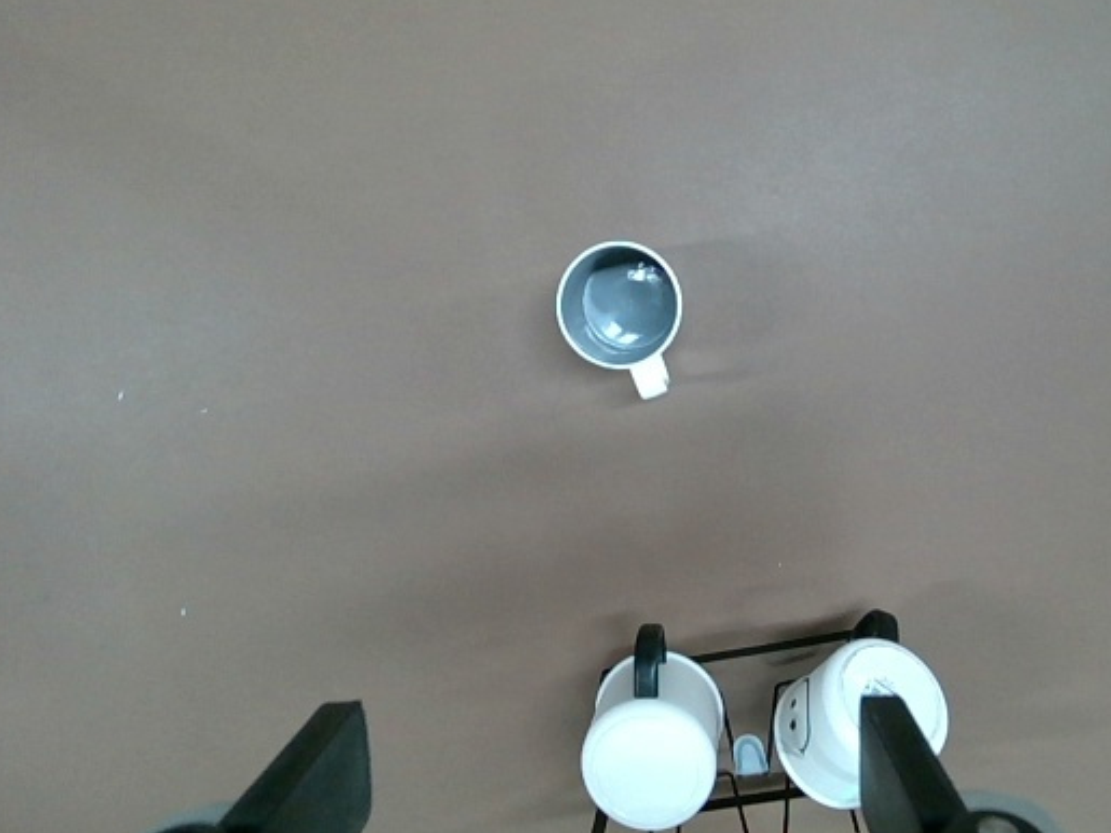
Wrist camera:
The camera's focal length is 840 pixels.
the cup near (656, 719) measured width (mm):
80
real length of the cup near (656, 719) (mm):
115
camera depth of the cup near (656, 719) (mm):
528
